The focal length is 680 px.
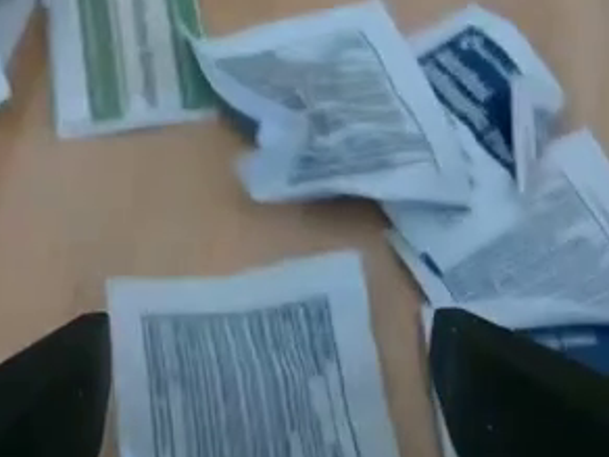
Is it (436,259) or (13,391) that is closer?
(13,391)

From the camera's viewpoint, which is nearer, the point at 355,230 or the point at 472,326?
the point at 472,326

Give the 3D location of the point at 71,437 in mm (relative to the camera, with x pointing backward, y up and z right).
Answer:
(-82, -26, -29)

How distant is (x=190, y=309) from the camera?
0.129m

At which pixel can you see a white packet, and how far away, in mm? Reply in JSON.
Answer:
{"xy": [251, 395], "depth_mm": 124}

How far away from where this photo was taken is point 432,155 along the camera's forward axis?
5.46 inches

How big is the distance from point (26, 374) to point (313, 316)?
6.4 cm

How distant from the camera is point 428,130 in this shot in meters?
0.141

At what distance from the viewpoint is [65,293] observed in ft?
0.417

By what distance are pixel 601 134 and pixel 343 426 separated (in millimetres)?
85

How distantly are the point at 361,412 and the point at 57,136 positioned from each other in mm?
83

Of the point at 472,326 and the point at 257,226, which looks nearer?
the point at 472,326

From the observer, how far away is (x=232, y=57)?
14.7 cm

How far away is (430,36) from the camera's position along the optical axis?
0.157 metres

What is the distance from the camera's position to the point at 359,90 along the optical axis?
0.146 metres

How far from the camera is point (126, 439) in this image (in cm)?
11.9

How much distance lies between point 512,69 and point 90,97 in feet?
0.299

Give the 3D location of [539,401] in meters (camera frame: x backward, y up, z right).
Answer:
(-0.081, -0.020, 0.026)
